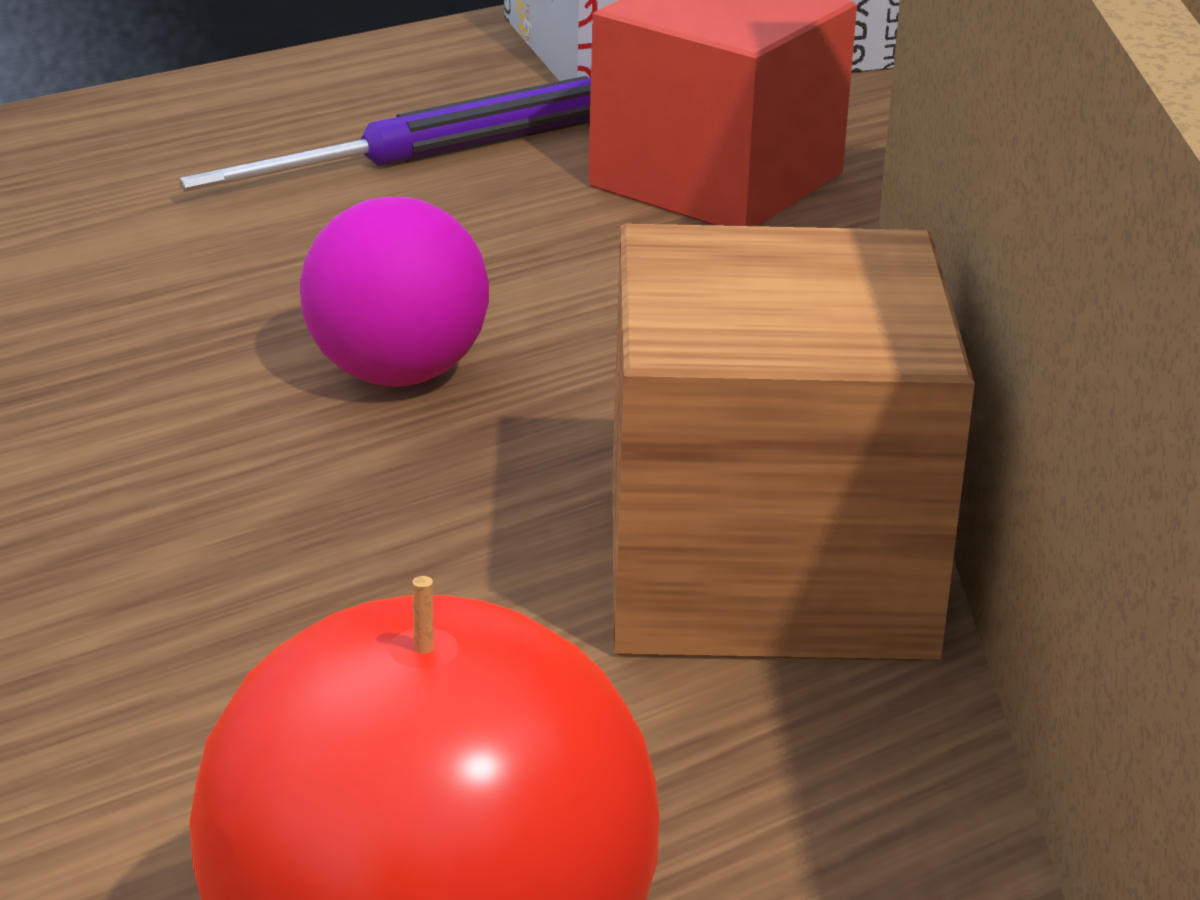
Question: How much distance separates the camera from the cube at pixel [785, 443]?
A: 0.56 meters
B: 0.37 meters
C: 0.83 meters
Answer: B: 0.37 meters

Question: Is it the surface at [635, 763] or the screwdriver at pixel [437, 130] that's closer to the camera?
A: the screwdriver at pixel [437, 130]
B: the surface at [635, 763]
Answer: B: the surface at [635, 763]

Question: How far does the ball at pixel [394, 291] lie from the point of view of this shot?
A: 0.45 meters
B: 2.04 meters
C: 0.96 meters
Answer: A: 0.45 meters

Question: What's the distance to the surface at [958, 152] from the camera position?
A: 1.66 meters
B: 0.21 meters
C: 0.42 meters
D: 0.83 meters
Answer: C: 0.42 meters

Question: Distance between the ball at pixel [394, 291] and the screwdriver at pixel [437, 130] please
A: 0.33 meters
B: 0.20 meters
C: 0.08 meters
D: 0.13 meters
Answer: D: 0.13 meters

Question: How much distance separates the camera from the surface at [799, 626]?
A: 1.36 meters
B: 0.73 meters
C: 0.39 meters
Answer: C: 0.39 meters

